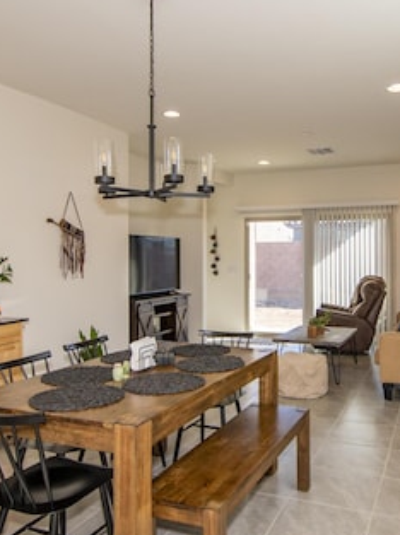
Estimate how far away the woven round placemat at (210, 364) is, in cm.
267.4
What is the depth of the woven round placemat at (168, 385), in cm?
226.6
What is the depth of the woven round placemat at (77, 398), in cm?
203.9
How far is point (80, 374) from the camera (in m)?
2.456
